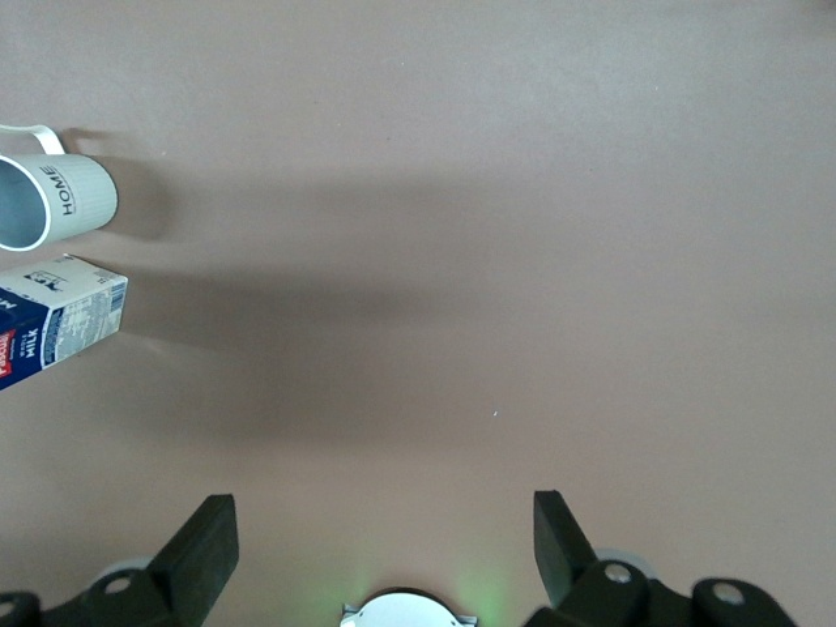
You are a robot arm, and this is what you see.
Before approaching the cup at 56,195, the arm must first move 12.1 inches to the left and 5.2 inches up.
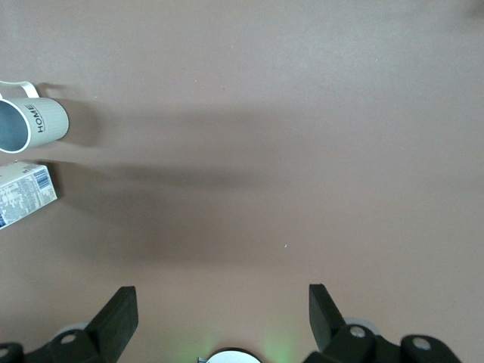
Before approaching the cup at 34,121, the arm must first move 12.2 inches to the left and 4.8 inches up.
